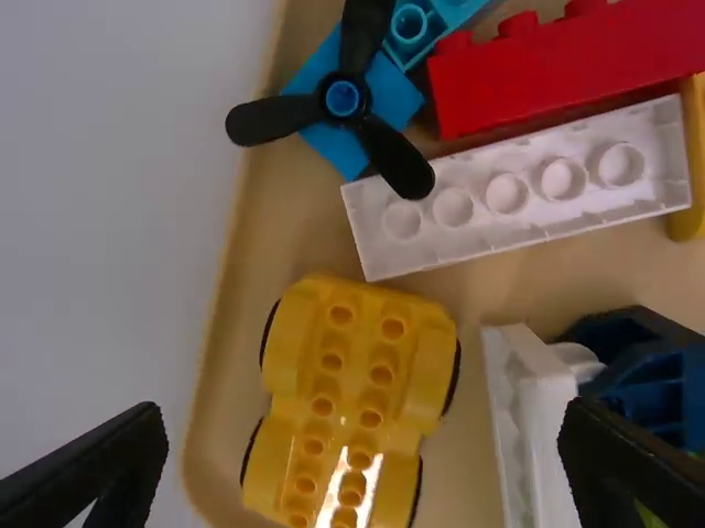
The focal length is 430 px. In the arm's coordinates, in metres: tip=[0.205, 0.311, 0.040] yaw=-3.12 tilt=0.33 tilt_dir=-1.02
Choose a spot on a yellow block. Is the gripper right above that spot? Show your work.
Yellow block: pixel (358, 363)
Spot straight below the gripper: (386, 355)
Error right in the picture ≈ -0.008 m
Error up in the picture ≈ -0.003 m
Picture right, in the arm's axes = (cos(yaw), sin(yaw)) = (cos(-3.12), sin(-3.12)) = (-1.000, -0.022)
Picture up, in the arm's axes = (-sin(yaw), cos(yaw)) = (0.022, -1.000)
Move = error right * picture right + error up * picture up = -0.008 * (-1.000, -0.022) + (-0.003) * (0.022, -1.000) = (0.008, 0.003) m
Target = tip + move = (0.205, 0.311) + (0.008, 0.003) = (0.213, 0.314) m
Length of the move = sqrt(0.008^2 + 0.003^2) = 0.009 m
Lined up (within 0.02 m)? 0.009 < 0.02, so yes
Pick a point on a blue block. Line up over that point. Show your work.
Blue block: pixel (398, 99)
Spot straight below the gripper: (386, 355)
Error right in the picture ≈ 0.004 m
Error up in the picture ≈ 0.077 m
Picture right, in the arm's axes = (cos(yaw), sin(yaw)) = (cos(-3.12), sin(-3.12)) = (-1.000, -0.022)
Picture up, in the arm's axes = (-sin(yaw), cos(yaw)) = (0.022, -1.000)
Move = error right * picture right + error up * picture up = 0.004 * (-1.000, -0.022) + 0.077 * (0.022, -1.000) = (-0.002, -0.077) m
Target = tip + move = (0.205, 0.311) + (-0.002, -0.077) = (0.203, 0.234) m
Length of the move = sqrt((-0.002)^2 + (-0.077)^2) = 0.077 m
Already lined up (within 0.02 m)? 0.077 >= 0.02, so no
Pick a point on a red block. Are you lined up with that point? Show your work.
Red block: pixel (608, 50)
Spot straight below the gripper: (386, 355)
Error right in the picture ≈ 0.055 m
Error up in the picture ≈ 0.084 m
Picture right, in the arm's axes = (cos(yaw), sin(yaw)) = (cos(-3.12), sin(-3.12)) = (-1.000, -0.022)
Picture up, in the arm's axes = (-sin(yaw), cos(yaw)) = (0.022, -1.000)
Move = error right * picture right + error up * picture up = 0.055 * (-1.000, -0.022) + 0.084 * (0.022, -1.000) = (-0.053, -0.085) m
Target = tip + move = (0.205, 0.311) + (-0.053, -0.085) = (0.152, 0.226) m
Length of the move = sqrt((-0.053)^2 + (-0.085)^2) = 0.100 m
Lined up (within 0.02 m)? 0.100 >= 0.02, so no
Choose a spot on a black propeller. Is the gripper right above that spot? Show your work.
Black propeller: pixel (342, 99)
Spot straight below the gripper: (386, 355)
Error right in the picture ≈ -0.010 m
Error up in the picture ≈ 0.075 m
Picture right, in the arm's axes = (cos(yaw), sin(yaw)) = (cos(-3.12), sin(-3.12)) = (-1.000, -0.022)
Picture up, in the arm's axes = (-sin(yaw), cos(yaw)) = (0.022, -1.000)
Move = error right * picture right + error up * picture up = -0.010 * (-1.000, -0.022) + 0.075 * (0.022, -1.000) = (0.012, -0.075) m
Target = tip + move = (0.205, 0.311) + (0.012, -0.075) = (0.217, 0.236) m
Length of the move = sqrt(0.012^2 + (-0.075)^2) = 0.076 m
Lined up (within 0.02 m)? 0.076 >= 0.02, so no
